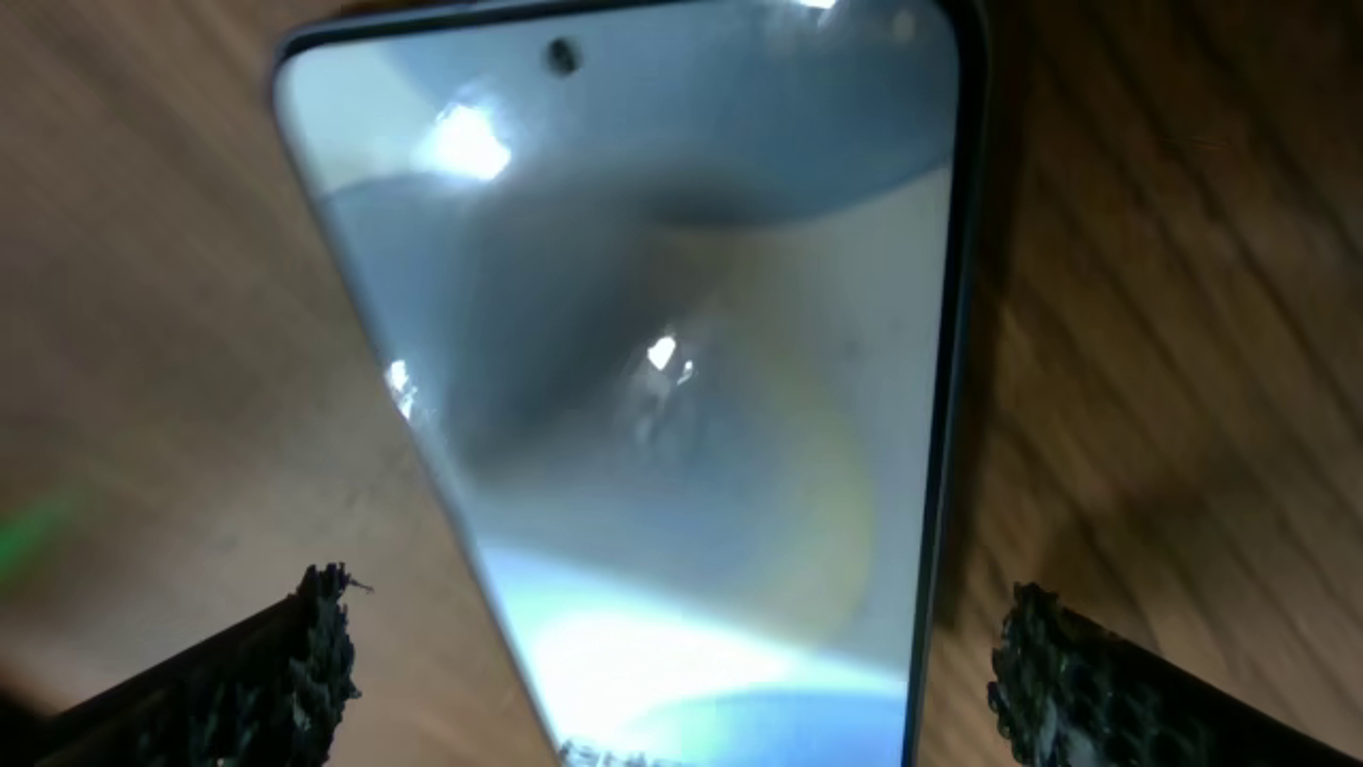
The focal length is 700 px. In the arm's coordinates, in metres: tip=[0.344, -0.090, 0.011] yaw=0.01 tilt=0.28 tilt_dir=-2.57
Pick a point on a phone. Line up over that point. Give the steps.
Phone: pixel (642, 190)
Where the gripper would land: (695, 566)
Offset right in the image ≈ -0.006 m
Offset up in the image ≈ 0.057 m
Image right, in the arm's axes = (cos(yaw), sin(yaw)) = (cos(0.01), sin(0.01)) = (1.000, 0.010)
Image up, in the arm's axes = (-sin(yaw), cos(yaw)) = (-0.010, 1.000)
Move = offset right × image right + offset up × image up = -0.006 × (1.000, 0.010) + 0.057 × (-0.010, 1.000) = (-0.007, 0.057) m
Target = tip + move = (0.344, -0.090) + (-0.007, 0.057) = (0.337, -0.033) m
Length of the move = √((-0.007)² + 0.057²) = 0.057 m
Lined up to begin with (within 0.02 m)? 0.057 ≥ 0.02, so no
